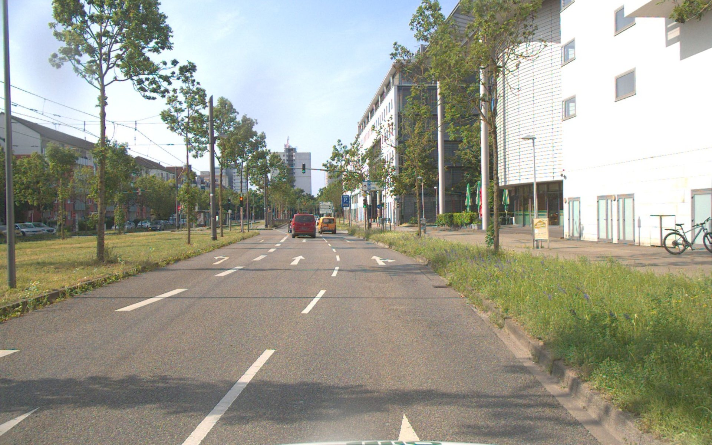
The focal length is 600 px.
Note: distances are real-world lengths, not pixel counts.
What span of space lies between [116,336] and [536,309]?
204 inches

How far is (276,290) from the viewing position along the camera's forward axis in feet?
39.8

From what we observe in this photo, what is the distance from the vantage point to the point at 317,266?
59.4 ft

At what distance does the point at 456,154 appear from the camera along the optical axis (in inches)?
3147

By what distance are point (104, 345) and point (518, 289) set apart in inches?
227

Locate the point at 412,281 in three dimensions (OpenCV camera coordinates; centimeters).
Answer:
(121, 140, 1415)

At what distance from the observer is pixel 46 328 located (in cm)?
811

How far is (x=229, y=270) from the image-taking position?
16.3 m

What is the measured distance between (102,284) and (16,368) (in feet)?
24.2

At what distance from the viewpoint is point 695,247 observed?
2071cm

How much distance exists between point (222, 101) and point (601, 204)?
26.6m

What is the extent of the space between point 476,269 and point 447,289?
73cm

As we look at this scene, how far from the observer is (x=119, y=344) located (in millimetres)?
7027

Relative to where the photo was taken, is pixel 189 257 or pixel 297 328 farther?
pixel 189 257

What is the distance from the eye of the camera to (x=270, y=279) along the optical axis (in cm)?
1400

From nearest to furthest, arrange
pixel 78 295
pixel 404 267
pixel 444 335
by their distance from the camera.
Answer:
pixel 444 335, pixel 78 295, pixel 404 267

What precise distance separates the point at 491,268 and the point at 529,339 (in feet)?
15.8

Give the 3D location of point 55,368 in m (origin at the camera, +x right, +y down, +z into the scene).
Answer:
(-3.01, 1.40, 5.88)

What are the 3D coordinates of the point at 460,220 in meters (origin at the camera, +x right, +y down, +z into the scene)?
(9.05, 0.18, 55.24)

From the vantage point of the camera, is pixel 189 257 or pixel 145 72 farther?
pixel 189 257

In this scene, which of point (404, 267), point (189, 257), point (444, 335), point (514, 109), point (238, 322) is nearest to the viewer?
point (444, 335)

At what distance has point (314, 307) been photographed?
32.0 feet

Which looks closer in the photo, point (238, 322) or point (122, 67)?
point (238, 322)
